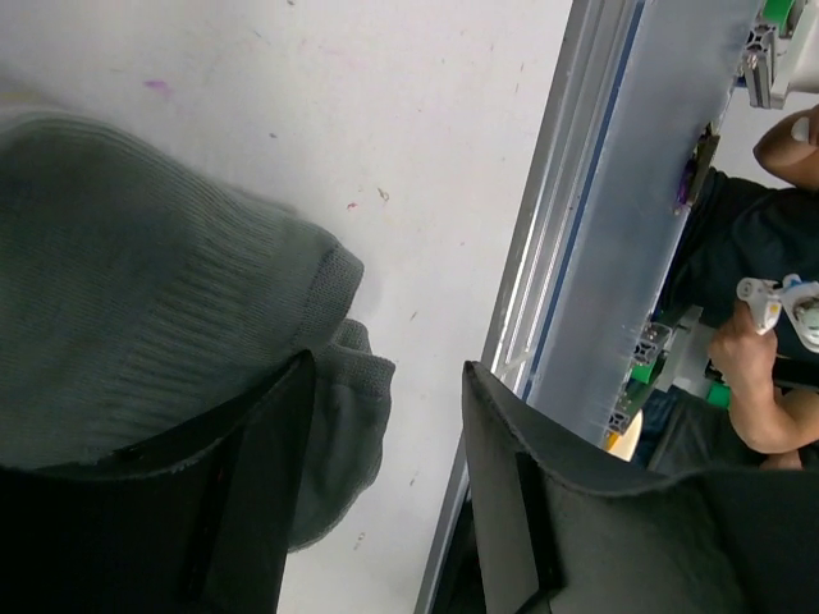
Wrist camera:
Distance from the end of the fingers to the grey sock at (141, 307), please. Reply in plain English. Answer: Straight-line range from the fingertips to the grey sock at (141, 307): 70 mm.
